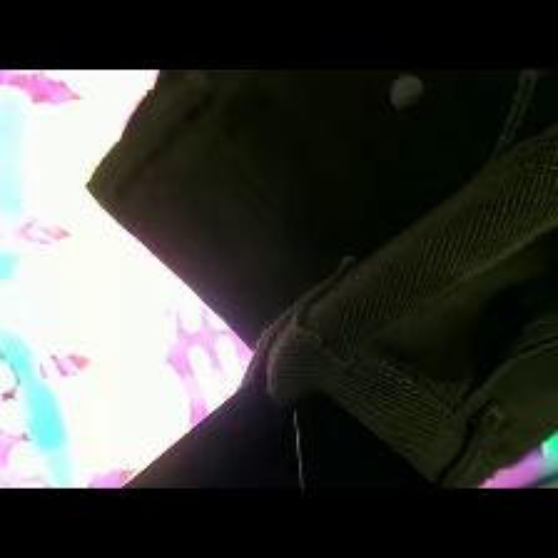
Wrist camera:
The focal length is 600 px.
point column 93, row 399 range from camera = 264 millimetres.
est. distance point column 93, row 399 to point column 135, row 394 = 19 millimetres.
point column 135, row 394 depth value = 265 millimetres.
